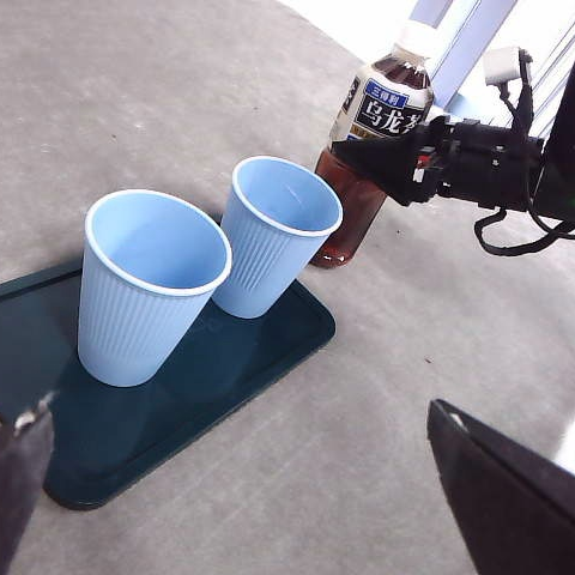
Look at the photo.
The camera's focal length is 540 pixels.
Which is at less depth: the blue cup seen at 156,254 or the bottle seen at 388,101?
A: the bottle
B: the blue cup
B

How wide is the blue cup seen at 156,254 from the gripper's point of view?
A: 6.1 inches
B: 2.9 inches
B

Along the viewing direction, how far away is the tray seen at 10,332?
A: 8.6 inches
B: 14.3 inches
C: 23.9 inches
B

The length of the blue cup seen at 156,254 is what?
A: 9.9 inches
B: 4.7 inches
B

